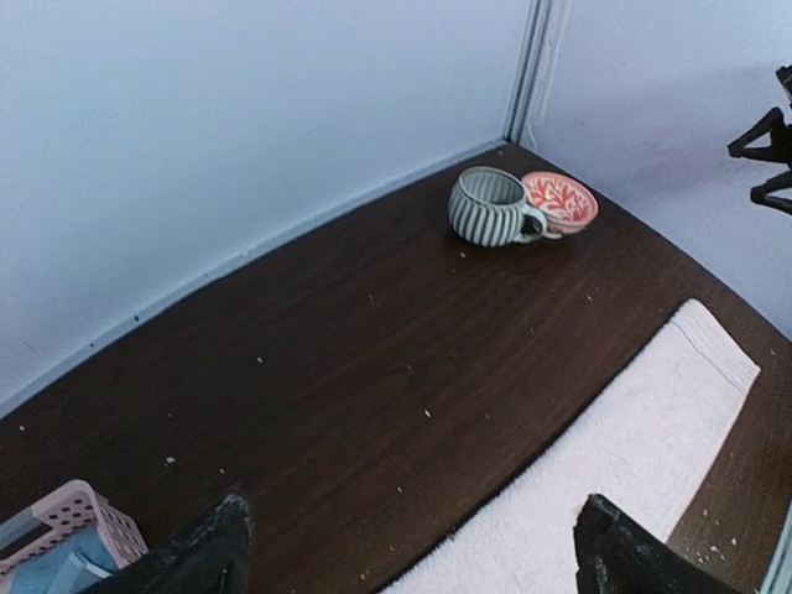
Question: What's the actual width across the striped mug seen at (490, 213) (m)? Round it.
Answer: 0.11 m

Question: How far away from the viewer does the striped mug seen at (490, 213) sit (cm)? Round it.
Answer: 48 cm

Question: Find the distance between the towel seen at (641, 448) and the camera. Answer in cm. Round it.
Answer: 37 cm

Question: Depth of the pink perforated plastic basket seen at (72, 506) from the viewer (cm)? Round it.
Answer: 23 cm

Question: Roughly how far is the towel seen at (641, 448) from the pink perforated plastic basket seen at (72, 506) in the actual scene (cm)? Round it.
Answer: 53 cm

